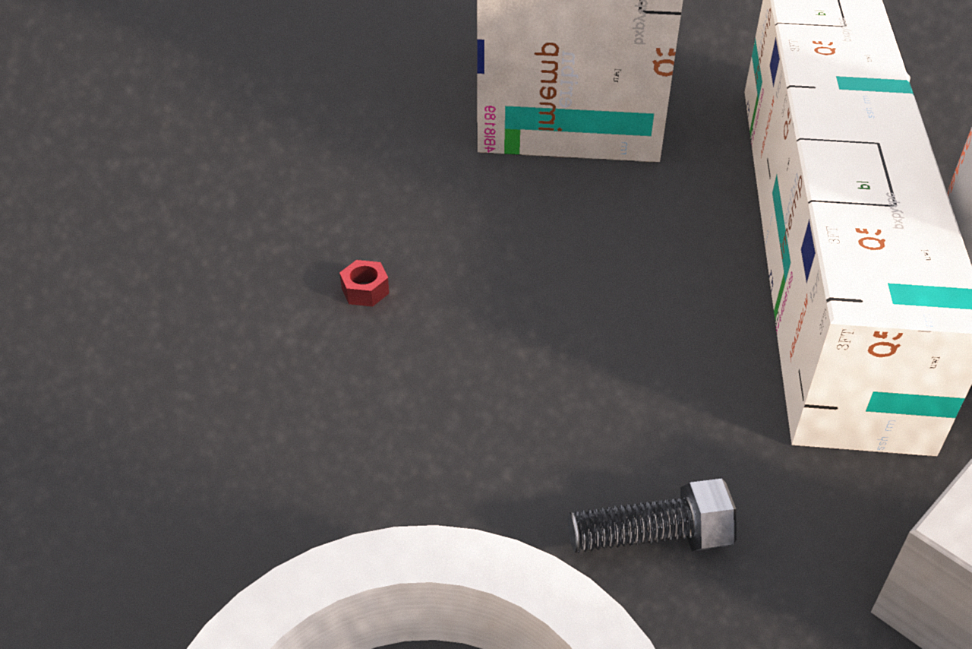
> what is distance between the nut located at x=364, y=275 and the bolt located at x=661, y=520
I need it in cm.
approximately 12.4 centimetres
> Say the depth of the bolt located at x=661, y=520. I need it in cm.
approximately 25.5 centimetres
> Measure the straight-line distance from pixel x=763, y=86 to pixel x=653, y=16. I need it in cm.
approximately 5.4 centimetres
> Please tell me the depth of pixel x=201, y=104 as seen from the camera. I need it in cm.
approximately 40.0 centimetres
> How far back from the lens is the nut located at x=364, y=275, in cm?
approximately 32.8 centimetres
> Range to pixel x=819, y=222, in cm?
approximately 27.8 centimetres
> Is the camera closer to pixel x=763, y=86 than to pixel x=871, y=147?
no
